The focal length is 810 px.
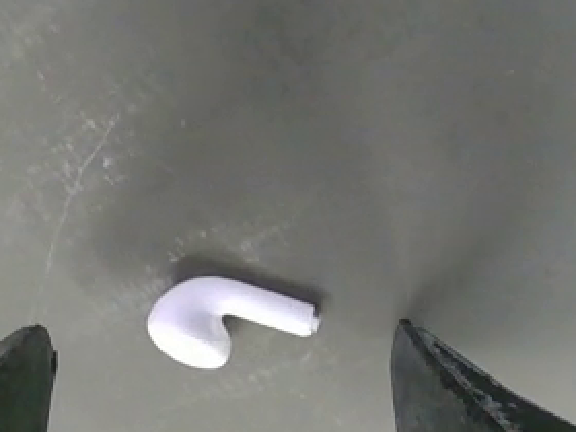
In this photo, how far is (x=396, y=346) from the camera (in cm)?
14.7

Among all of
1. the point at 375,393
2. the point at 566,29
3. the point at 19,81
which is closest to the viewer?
the point at 566,29

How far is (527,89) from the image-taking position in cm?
12.5

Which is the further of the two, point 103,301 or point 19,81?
point 103,301

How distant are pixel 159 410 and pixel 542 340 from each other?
0.08 meters

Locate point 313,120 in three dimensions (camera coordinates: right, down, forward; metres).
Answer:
(0.004, -0.016, 0.134)

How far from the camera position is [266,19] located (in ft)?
0.41

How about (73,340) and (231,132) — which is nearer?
(231,132)

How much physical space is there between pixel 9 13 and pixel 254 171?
49mm

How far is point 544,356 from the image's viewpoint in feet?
0.49

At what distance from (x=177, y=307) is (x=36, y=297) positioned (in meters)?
0.04

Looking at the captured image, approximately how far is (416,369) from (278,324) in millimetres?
32

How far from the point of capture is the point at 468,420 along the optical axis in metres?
0.10

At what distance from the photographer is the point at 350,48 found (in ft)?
0.41

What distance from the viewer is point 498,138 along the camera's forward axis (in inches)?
5.11

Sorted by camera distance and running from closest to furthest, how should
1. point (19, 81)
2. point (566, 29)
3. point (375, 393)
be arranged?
point (566, 29) < point (19, 81) < point (375, 393)

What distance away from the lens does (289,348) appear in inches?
6.31

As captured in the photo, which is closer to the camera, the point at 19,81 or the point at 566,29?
the point at 566,29

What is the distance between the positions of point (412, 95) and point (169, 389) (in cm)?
8.5

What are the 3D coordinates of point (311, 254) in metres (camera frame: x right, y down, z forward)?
(0.004, 0.007, 0.147)

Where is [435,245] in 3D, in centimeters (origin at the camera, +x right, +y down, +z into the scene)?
(2.5, 0.5, 14.2)

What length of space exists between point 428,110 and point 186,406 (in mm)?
86

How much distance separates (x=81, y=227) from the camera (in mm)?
154
